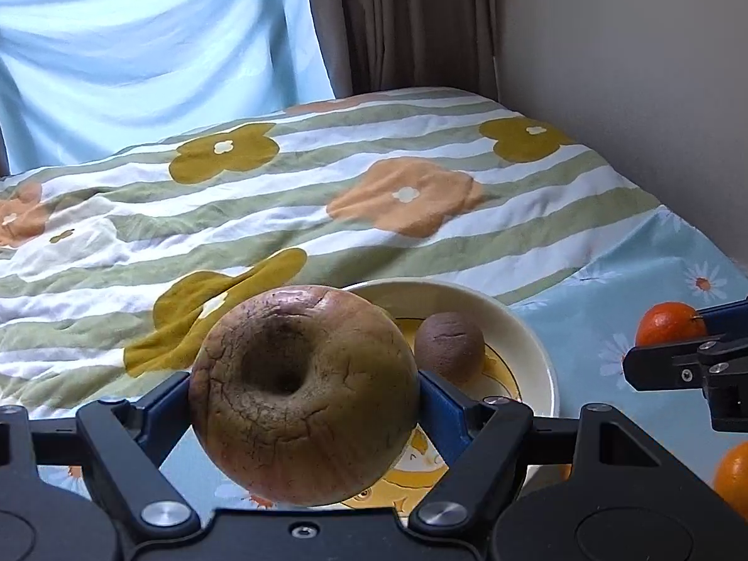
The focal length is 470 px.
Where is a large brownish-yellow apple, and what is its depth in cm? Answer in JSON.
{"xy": [305, 395], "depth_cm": 11.9}
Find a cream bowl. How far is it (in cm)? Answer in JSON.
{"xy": [532, 343], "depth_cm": 29.2}
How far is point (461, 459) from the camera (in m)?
0.08
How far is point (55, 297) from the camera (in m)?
0.78
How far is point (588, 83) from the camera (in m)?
0.96
